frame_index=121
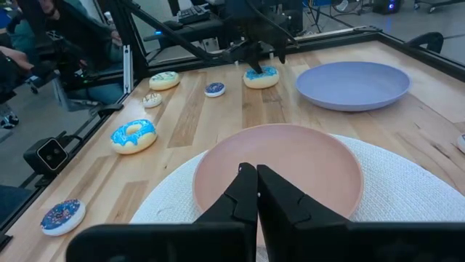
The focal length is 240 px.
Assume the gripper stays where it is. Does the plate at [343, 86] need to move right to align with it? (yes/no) no
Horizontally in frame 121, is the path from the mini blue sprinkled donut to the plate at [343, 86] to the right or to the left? right
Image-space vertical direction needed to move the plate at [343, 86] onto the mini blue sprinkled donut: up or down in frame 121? down
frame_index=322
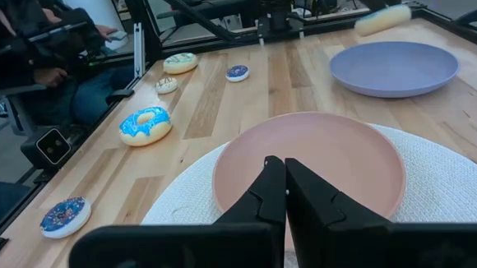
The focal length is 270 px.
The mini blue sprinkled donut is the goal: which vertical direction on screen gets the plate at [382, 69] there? down
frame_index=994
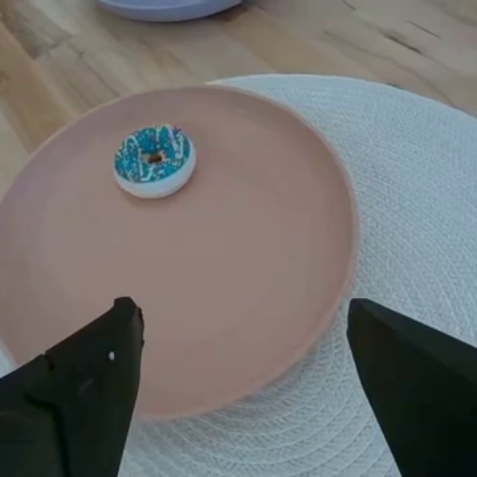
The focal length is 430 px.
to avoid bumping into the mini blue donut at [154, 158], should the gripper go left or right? right
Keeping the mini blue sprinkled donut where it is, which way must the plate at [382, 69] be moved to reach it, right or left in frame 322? left
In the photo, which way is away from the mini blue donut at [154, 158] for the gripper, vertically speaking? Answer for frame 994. down
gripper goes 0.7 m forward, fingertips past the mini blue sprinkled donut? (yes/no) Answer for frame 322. yes
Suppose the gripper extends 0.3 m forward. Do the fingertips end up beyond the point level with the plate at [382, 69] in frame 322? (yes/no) no
